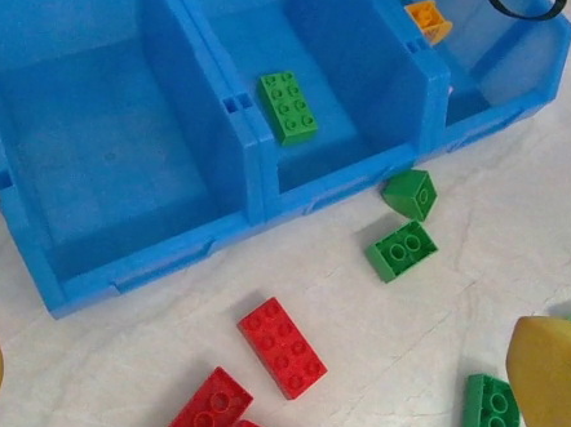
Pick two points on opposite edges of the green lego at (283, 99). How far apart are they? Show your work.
Physical size ≈ 6.8 cm
Endpoints: (272, 73), (302, 142)
Size in the image = √((302 - 272)² + (142 - 73)²) = 75 px
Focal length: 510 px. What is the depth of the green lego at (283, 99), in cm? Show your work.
Distance from the camera = focal length × physical size / size in the image = 510 × 6.8 / 75 = 46.2 cm
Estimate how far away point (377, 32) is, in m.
0.40
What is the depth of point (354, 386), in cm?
37.0
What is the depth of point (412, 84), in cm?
38.5
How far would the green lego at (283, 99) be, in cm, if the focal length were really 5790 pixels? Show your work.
Distance from the camera = focal length × physical size / size in the image = 5790 × 6.8 / 75 = 525.0 cm
